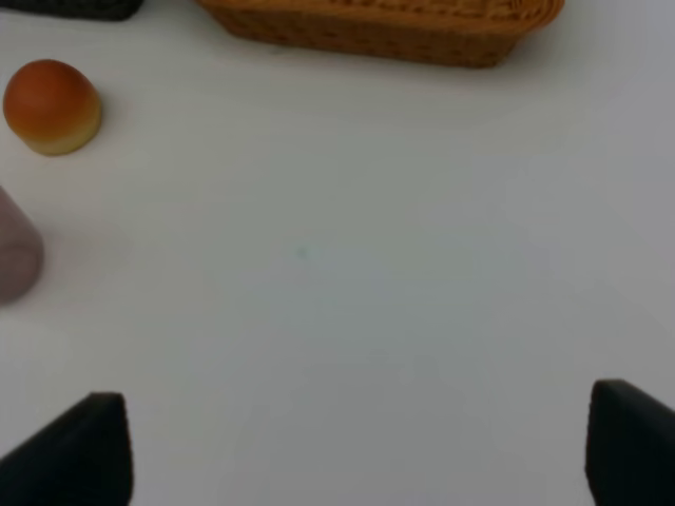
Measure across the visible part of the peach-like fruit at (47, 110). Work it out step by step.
Real size: about 6.4 cm
Endpoints: (20, 138), (84, 75)
Size in pixels = sqrt((84 - 20)^2 + (138 - 75)^2) = 90 px
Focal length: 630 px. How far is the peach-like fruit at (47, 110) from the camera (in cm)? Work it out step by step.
Depth = focal length * real size / size in pixels = 630 * 6.4 / 90 = 44.8 cm
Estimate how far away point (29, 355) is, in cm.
39.9
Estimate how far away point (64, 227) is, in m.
0.444
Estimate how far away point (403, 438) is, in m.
0.356
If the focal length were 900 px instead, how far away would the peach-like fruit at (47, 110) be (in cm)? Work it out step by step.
Depth = focal length * real size / size in pixels = 900 * 6.4 / 90 = 64.0 cm
